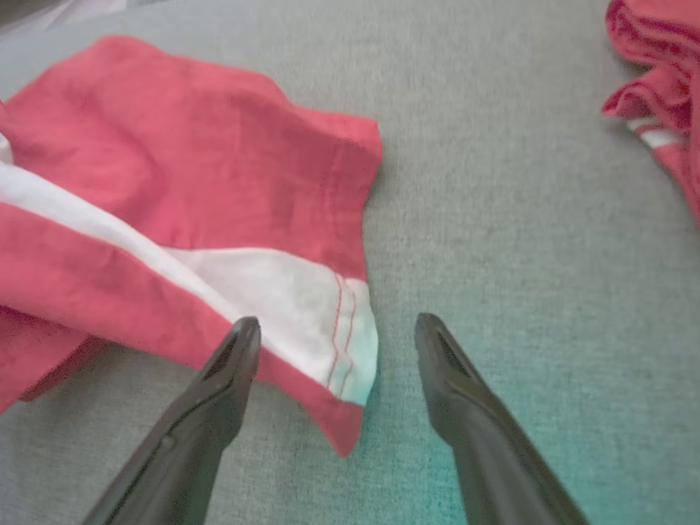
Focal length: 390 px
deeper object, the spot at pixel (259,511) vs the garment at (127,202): garment at (127,202)
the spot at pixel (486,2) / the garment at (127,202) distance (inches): 8.9
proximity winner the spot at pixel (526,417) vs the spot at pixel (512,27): spot at pixel (526,417)
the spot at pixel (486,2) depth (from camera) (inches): 9.3
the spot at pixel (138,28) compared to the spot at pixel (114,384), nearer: spot at pixel (114,384)
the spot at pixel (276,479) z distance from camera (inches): 4.7
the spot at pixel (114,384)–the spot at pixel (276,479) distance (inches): 3.0
